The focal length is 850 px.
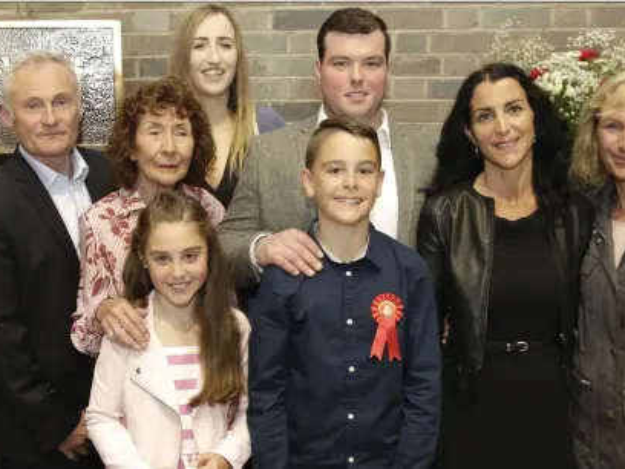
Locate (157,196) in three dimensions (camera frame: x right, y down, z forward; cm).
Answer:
(-45, -11, 244)

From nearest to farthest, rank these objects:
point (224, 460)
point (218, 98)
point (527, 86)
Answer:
point (224, 460), point (527, 86), point (218, 98)

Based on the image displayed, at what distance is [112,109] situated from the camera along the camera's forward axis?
3.96m

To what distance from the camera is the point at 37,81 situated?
249 centimetres

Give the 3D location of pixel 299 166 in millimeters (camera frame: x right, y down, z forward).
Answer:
(-42, -217, 2703)

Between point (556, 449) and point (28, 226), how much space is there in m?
1.73

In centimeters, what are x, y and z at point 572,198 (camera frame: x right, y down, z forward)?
(82, -11, 274)

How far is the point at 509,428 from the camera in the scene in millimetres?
2615

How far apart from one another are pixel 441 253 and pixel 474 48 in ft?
6.62

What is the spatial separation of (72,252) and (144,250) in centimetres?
27

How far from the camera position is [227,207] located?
2.93 m

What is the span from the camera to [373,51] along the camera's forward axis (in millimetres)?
2705

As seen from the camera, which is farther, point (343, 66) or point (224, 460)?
point (343, 66)

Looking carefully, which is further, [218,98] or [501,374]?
[218,98]

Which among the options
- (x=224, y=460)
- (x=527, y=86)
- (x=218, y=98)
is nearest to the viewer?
(x=224, y=460)

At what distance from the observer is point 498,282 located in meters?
2.57

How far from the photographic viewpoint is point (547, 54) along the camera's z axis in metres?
4.34

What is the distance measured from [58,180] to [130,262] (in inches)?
16.4

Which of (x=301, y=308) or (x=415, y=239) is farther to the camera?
(x=415, y=239)

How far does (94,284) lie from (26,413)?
417 mm

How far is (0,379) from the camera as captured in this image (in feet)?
7.81

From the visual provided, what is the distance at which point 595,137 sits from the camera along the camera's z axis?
286 centimetres

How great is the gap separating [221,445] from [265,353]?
0.96 feet
